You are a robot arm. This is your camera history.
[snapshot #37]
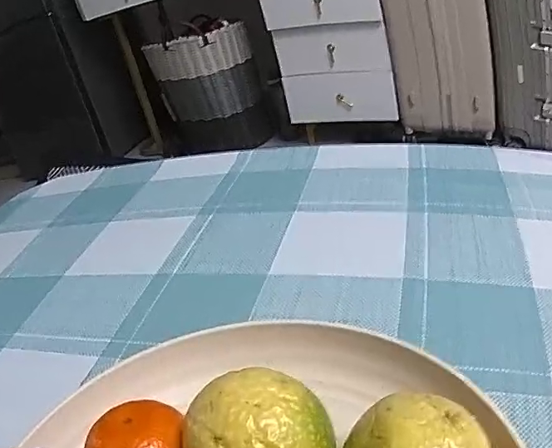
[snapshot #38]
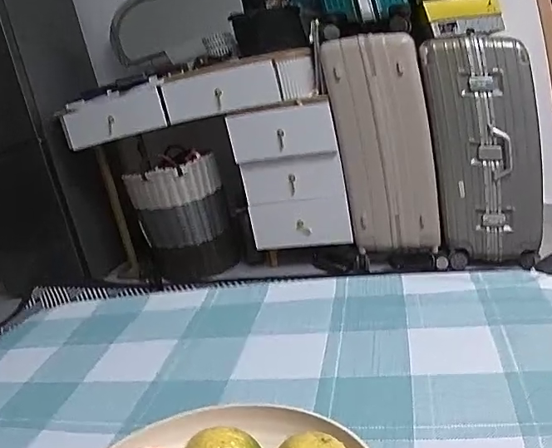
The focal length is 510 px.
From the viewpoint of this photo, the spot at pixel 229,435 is 26.7 cm away.
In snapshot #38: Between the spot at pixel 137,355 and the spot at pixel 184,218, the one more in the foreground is the spot at pixel 137,355.
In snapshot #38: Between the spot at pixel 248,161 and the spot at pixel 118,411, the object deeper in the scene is the spot at pixel 248,161.
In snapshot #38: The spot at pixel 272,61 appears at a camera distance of 165.4 cm.
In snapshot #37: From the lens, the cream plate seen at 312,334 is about 20.8 cm away.
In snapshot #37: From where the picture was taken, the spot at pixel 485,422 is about 15.5 cm away.
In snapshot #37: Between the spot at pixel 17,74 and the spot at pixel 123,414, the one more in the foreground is the spot at pixel 123,414.
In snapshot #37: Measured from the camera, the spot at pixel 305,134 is 176.3 cm away.
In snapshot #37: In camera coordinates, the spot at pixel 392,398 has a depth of 14.4 cm.
